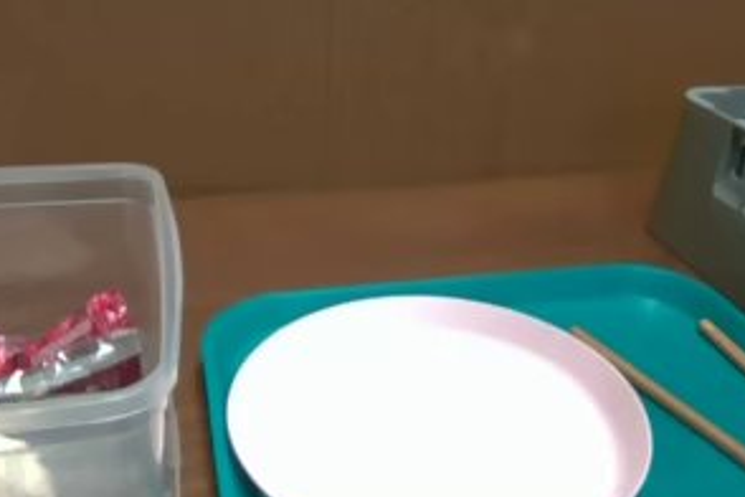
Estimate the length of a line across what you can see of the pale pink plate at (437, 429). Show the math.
Actual size ≈ 18.0 cm
Opposite edges: (231, 437), (649, 437)
Size in the image = 649 - 231 = 418 px
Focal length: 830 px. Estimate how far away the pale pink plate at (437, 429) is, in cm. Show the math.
Distance = focal length * actual size / size in the image = 830 * 18.0 / 418 = 35.7 cm
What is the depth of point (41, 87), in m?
0.539
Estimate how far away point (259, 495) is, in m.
0.336
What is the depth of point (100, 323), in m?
0.359
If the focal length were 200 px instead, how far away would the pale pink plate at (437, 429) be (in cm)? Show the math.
Distance = focal length * actual size / size in the image = 200 * 18.0 / 418 = 8.6 cm
